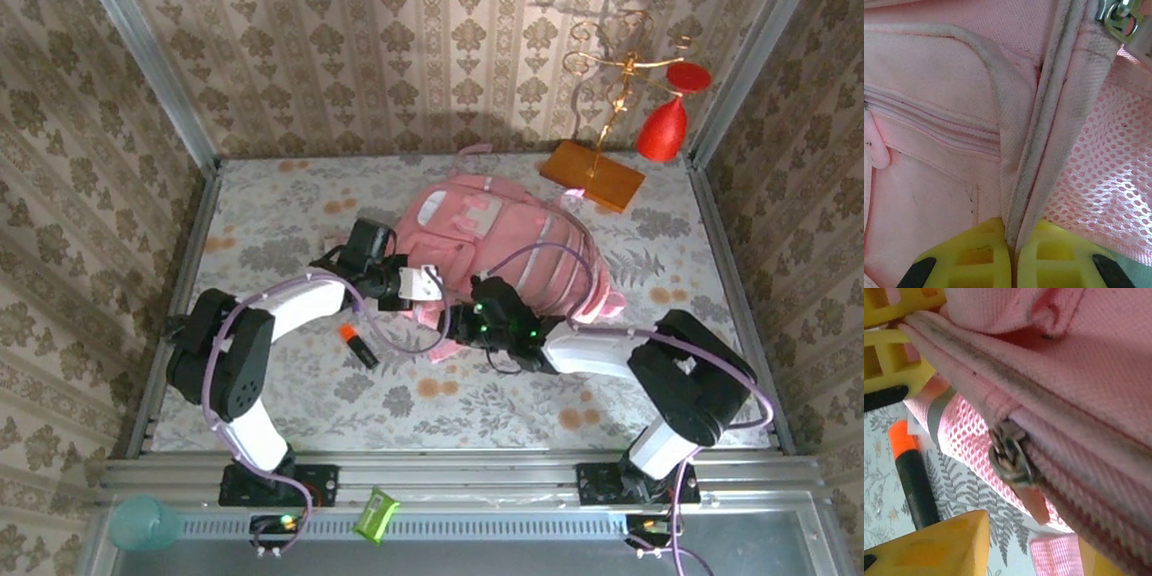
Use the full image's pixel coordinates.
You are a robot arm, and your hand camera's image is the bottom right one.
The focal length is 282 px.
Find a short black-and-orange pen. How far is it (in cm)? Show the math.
Pixel: (914, 475)
Edges: (899, 478), (925, 470)
Size in pixels = sqrt((925 - 899)**2 + (478 - 470)**2) = 27 px
Actual size ~ 2.4 cm
Distance = focal length * actual size / size in pixels = 282 * 2.4 / 27 = 25.1 cm
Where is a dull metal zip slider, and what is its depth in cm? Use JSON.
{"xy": [1010, 457], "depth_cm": 6.9}
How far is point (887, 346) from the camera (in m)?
0.09
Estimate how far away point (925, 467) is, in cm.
24.3
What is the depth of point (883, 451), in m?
0.30
